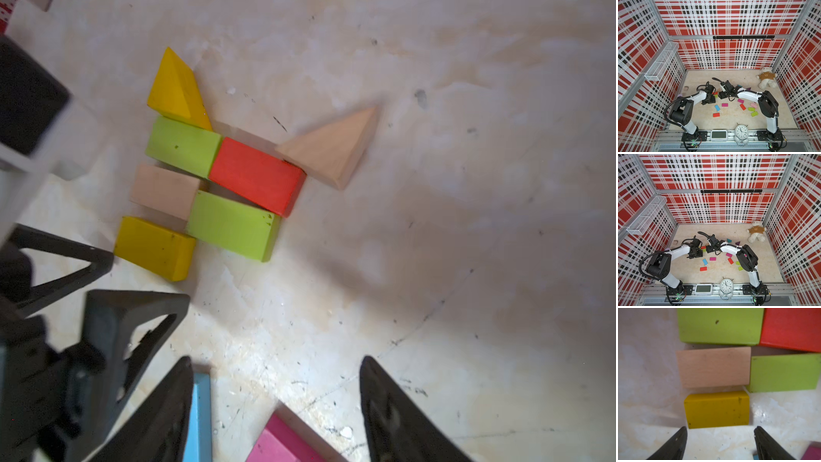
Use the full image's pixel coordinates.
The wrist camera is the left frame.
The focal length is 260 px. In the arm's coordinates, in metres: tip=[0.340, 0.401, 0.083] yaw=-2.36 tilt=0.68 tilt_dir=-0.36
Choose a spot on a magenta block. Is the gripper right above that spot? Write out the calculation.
Magenta block: pixel (281, 440)
Spot straight below the gripper: (308, 332)
Gap right in the image ≈ -0.015 m
Gap up in the image ≈ -0.055 m
Image right, in the arm's axes = (cos(yaw), sin(yaw)) = (cos(-2.36), sin(-2.36)) = (-0.710, -0.704)
Image up, in the arm's axes = (-sin(yaw), cos(yaw)) = (0.704, -0.710)
Move = gap right × image right + gap up × image up = -0.015 × (-0.710, -0.704) + (-0.055) × (0.704, -0.710) = (-0.028, 0.050) m
Goal = tip + move = (0.340, 0.401) + (-0.028, 0.050) = (0.312, 0.451) m
Distance to move = √((-0.028)² + 0.050²) = 0.057 m
Lined up (within 0.02 m)? 0.057 ≥ 0.02, so no
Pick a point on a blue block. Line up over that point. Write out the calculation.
Blue block: pixel (200, 419)
Spot straight below the gripper: (308, 332)
Gap right in the image ≈ -0.070 m
Gap up in the image ≈ -0.055 m
Image right, in the arm's axes = (cos(yaw), sin(yaw)) = (cos(-2.36), sin(-2.36)) = (-0.710, -0.704)
Image up, in the arm's axes = (-sin(yaw), cos(yaw)) = (0.704, -0.710)
Move = gap right × image right + gap up × image up = -0.070 × (-0.710, -0.704) + (-0.055) × (0.704, -0.710) = (0.011, 0.088) m
Goal = tip + move = (0.340, 0.401) + (0.011, 0.088) = (0.351, 0.489) m
Distance to move = √(0.011² + 0.088²) = 0.089 m
Lined up before the move (within 0.02 m)? 0.089 ≥ 0.02, so no
